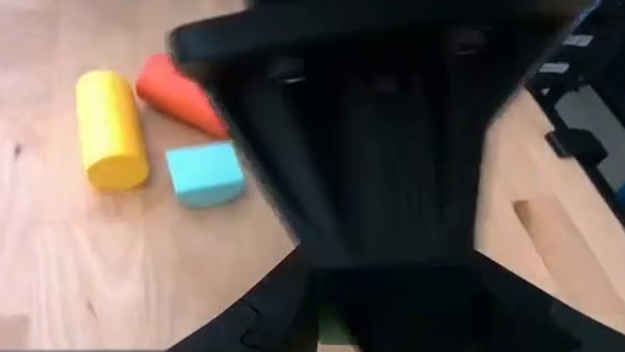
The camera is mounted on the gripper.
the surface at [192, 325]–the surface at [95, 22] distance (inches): 9
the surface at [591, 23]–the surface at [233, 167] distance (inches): 20
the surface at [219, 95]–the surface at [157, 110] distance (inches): 9
